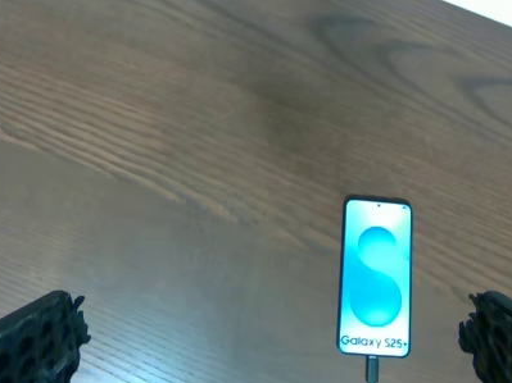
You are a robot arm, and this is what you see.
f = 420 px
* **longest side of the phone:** 6 inches
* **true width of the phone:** 3 inches
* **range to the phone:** 18 inches
